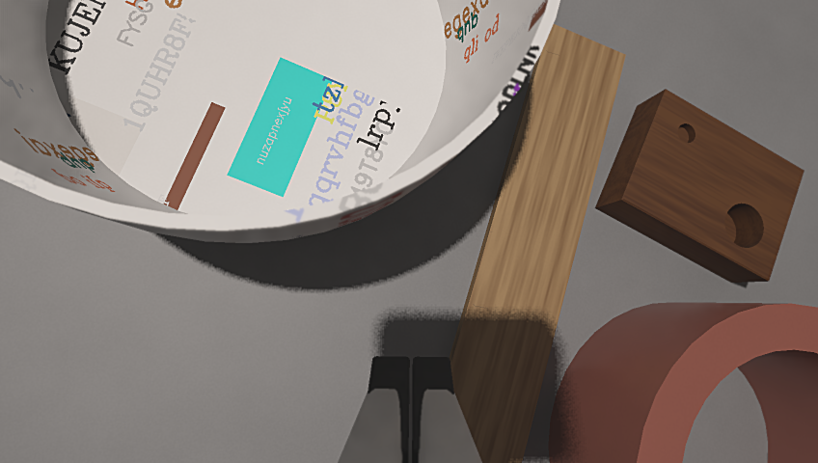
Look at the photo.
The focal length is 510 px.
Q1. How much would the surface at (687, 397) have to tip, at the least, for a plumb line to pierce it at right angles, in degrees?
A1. 0 degrees.

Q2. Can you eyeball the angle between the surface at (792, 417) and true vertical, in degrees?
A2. 0 degrees.

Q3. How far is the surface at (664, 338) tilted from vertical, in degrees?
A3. 0 degrees.

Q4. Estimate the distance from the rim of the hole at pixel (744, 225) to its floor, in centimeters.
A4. 1.2 cm.

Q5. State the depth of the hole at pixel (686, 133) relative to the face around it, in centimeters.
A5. 0.3 cm.

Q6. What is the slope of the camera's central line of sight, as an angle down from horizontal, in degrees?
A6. 77 degrees.

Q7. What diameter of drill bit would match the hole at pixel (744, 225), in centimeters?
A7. 1.6 cm.

